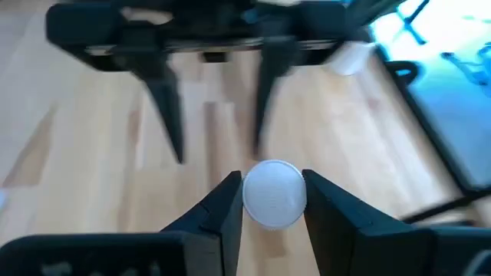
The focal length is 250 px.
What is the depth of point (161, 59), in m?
0.165
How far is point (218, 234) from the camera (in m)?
0.059
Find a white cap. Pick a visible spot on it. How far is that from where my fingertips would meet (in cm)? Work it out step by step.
Where the fingertips would meet: at (274, 181), depth ≈ 10.9 cm
White cap: at (274, 194), depth ≈ 9.7 cm
Forward = object depth - fingertip depth = 9.7 - 10.9 = -1.2 cm
Right of the fingertips ≈ -0.1 cm
Down from the fingertips ≈ 0.3 cm
Straight-line distance = √(forward² + right² + down²) = √((-1.2)² + (-0.1)² + 0.3²) = 1.2 cm
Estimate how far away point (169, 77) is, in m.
0.172
